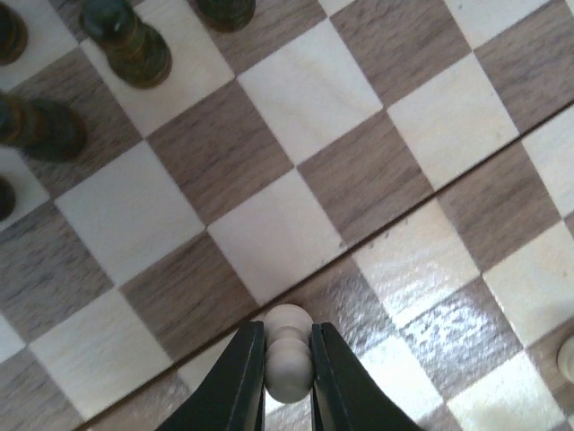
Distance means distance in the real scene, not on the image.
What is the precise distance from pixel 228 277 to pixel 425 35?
0.089m

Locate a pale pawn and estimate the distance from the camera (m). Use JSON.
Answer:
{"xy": [289, 364], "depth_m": 0.078}

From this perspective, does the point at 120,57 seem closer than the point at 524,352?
Yes

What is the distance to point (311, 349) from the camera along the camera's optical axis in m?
0.081

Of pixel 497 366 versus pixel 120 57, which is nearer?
pixel 120 57

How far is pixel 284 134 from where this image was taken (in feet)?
0.324

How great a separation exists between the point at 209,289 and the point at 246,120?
0.161 ft

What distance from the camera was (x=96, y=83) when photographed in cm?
9.4

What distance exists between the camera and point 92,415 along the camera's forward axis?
0.335ft

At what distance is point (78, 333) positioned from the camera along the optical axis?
10.0 cm

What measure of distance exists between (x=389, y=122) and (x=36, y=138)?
9.0cm

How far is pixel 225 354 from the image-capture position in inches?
2.85

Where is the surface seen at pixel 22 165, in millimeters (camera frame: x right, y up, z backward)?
(-71, 14, -95)

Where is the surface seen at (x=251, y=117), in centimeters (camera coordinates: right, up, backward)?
(-0.9, 2.8, -9.8)

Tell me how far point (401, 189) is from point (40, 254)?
0.104 m

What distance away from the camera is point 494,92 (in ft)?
0.333

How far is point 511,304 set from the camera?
108mm
